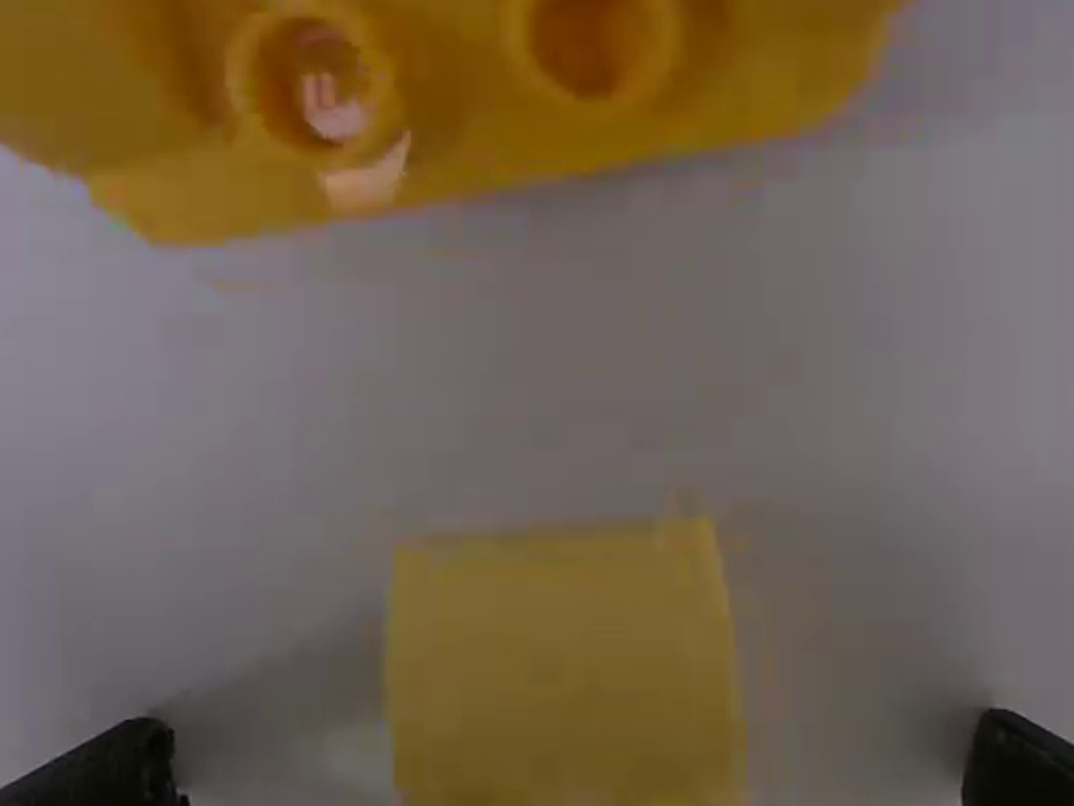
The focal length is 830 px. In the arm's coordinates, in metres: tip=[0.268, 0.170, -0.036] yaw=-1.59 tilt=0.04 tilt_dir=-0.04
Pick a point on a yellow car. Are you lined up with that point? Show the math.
Yellow car: pixel (458, 70)
Spot straight below the gripper: (570, 762)
Gap right in the picture ≈ -0.005 m
Gap up in the picture ≈ 0.072 m
Picture right, in the arm's axes = (cos(yaw), sin(yaw)) = (cos(-1.59), sin(-1.59)) = (-0.019, -1.000)
Picture up, in the arm's axes = (-sin(yaw), cos(yaw)) = (1.000, -0.019)
Move = gap right × picture right + gap up × picture up = -0.005 × (-0.019, -1.000) + 0.072 × (1.000, -0.019) = (0.072, 0.004) m
Target = tip + move = (0.268, 0.170) + (0.072, 0.004) = (0.340, 0.174) m
Length of the move = √(0.072² + 0.004²) = 0.072 m
Lined up (within 0.02 m)? 0.072 ≥ 0.02, so no
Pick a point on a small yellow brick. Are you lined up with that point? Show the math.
Small yellow brick: pixel (569, 684)
Spot straight below the gripper: (570, 762)
Gap right in the picture ≈ 0.001 m
Gap up in the picture ≈ 0.024 m
Picture right, in the arm's axes = (cos(yaw), sin(yaw)) = (cos(-1.59), sin(-1.59)) = (-0.019, -1.000)
Picture up, in the arm's axes = (-sin(yaw), cos(yaw)) = (1.000, -0.019)
Move = gap right × picture right + gap up × picture up = 0.001 × (-0.019, -1.000) + 0.024 × (1.000, -0.019) = (0.024, -0.001) m
Target = tip + move = (0.268, 0.170) + (0.024, -0.001) = (0.292, 0.169) m
Length of the move = √(0.024² + (-0.001)²) = 0.024 m
Lined up (within 0.02 m)? 0.024 ≥ 0.02, so no
